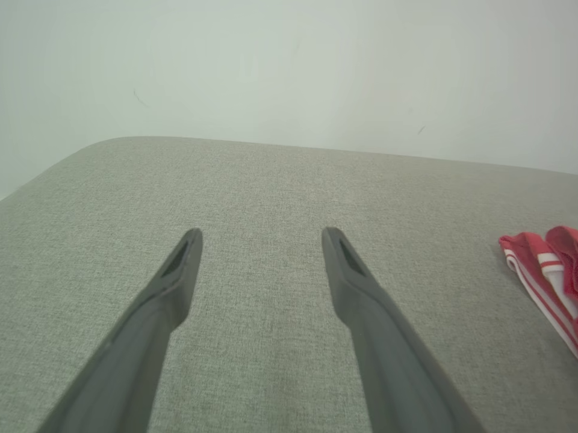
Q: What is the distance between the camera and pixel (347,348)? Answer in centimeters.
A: approx. 19 centimeters
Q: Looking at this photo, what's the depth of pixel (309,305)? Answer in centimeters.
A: approx. 21 centimeters
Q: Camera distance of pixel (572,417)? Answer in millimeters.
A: approx. 169 millimeters
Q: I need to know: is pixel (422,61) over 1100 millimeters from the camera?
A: no
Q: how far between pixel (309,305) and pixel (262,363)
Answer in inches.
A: approx. 2 inches
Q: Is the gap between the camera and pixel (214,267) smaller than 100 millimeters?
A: no
